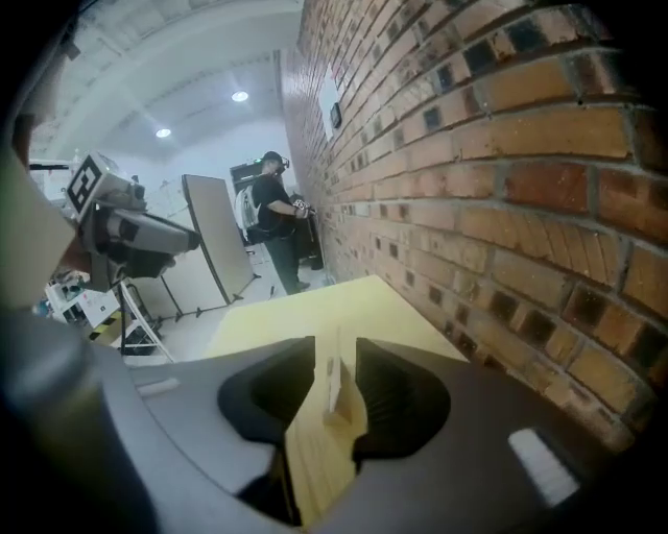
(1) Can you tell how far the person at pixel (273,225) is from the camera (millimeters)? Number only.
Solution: 1380
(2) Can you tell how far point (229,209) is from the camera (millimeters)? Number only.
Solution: 2225
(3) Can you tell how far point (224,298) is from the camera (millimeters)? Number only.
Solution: 1840
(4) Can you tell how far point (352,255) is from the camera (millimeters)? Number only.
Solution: 914
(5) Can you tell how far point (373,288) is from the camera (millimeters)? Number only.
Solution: 535
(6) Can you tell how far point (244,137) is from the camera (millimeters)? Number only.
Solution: 3894
